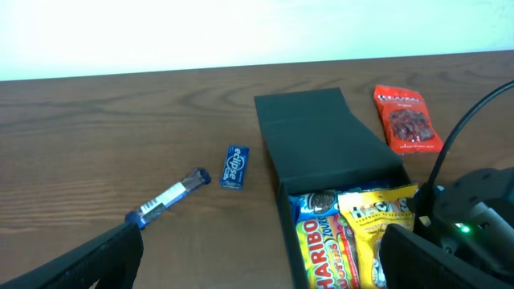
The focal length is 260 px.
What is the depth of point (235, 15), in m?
0.556
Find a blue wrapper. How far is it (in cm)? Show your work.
Pixel: (236, 160)
Edges: (231, 188), (238, 146)
Size in pixels = sqrt((238 - 231)^2 + (188 - 146)^2) = 43 px
Real size: about 7.9 cm
Depth = focal length * real size / size in pixels = 260 * 7.9 / 43 = 47.8 cm
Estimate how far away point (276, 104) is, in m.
0.567
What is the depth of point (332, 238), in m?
0.399
